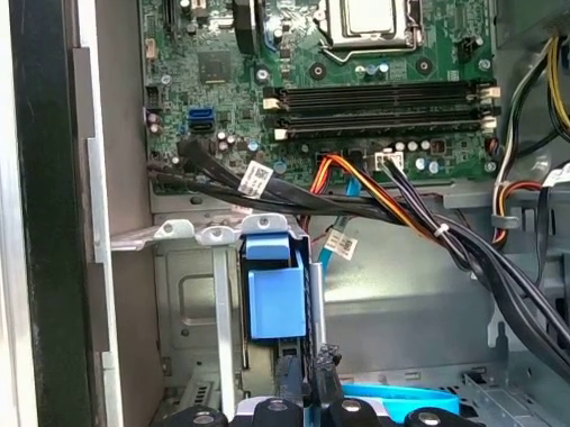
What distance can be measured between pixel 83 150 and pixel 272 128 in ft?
0.55

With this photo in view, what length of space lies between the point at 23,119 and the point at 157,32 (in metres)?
0.18

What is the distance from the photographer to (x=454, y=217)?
329 millimetres

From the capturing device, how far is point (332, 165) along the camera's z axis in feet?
0.92

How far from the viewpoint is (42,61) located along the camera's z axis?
0.483 feet

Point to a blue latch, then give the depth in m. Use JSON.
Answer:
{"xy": [277, 303], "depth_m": 0.172}

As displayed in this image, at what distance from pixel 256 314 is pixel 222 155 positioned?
160mm

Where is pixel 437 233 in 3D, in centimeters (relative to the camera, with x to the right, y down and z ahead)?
(8.9, 1.1, 25.9)

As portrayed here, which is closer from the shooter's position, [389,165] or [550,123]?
[389,165]

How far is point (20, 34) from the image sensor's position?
0.15 meters

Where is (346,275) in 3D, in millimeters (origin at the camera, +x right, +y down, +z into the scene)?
(46, 46, 334)

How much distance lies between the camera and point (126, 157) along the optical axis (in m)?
0.25

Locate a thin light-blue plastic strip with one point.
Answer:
(403, 390)

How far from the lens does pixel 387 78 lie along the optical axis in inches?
12.24

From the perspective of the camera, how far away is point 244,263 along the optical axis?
0.569 ft

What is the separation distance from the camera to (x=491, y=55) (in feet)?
1.04

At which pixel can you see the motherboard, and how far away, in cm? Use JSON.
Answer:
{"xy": [369, 39], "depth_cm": 30.6}

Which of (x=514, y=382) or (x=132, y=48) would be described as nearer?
(x=132, y=48)

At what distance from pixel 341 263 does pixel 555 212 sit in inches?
5.62

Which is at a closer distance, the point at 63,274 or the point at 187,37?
the point at 63,274
